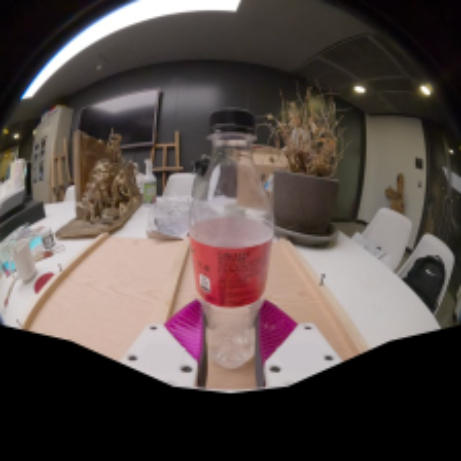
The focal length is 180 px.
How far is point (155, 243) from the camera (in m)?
0.45
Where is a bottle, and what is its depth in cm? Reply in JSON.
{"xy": [231, 233], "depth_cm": 8.6}
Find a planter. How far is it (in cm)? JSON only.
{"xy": [303, 204], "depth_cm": 47.2}
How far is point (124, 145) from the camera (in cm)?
195.0
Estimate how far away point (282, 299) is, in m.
0.28
